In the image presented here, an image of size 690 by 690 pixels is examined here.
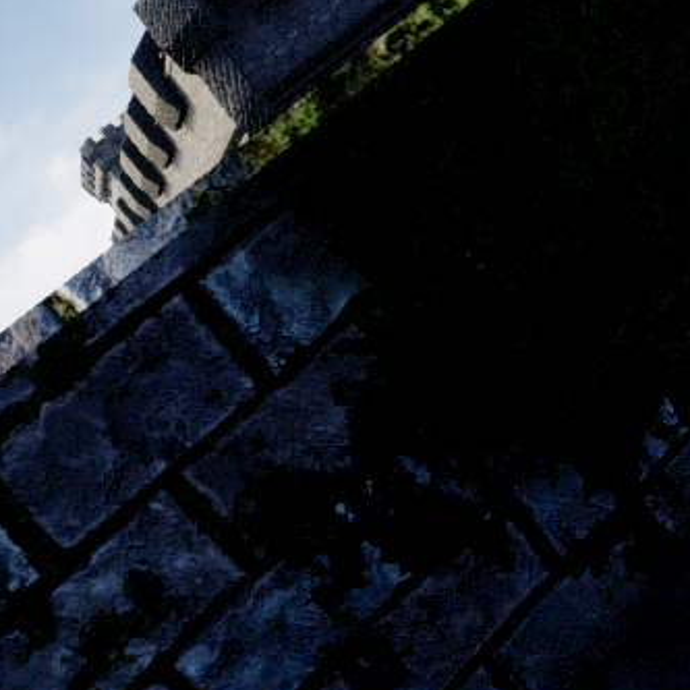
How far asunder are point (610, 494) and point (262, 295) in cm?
69

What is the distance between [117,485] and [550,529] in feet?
2.31

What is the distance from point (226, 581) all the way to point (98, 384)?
12.9 inches

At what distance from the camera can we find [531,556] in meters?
1.08

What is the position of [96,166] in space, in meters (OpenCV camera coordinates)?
(-26.45, -17.93, 71.82)

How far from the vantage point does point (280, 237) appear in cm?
99

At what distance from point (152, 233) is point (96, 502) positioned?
0.38 m

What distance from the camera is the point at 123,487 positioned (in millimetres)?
862

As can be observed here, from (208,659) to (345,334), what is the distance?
1.69 ft

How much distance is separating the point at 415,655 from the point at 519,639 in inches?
7.5

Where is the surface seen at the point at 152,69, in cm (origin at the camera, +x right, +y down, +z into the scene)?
(-543, -734, 1945)

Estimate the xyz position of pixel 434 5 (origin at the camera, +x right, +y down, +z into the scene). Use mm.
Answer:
(132, -520, 1173)

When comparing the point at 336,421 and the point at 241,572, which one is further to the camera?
the point at 336,421

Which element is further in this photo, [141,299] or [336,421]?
[336,421]

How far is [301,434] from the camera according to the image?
965 millimetres

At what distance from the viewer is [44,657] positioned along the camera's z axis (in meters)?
0.79

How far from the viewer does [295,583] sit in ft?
3.06

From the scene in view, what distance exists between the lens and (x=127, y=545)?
0.85 m

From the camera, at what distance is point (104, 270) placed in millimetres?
920

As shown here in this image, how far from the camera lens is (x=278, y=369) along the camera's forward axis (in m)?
0.97
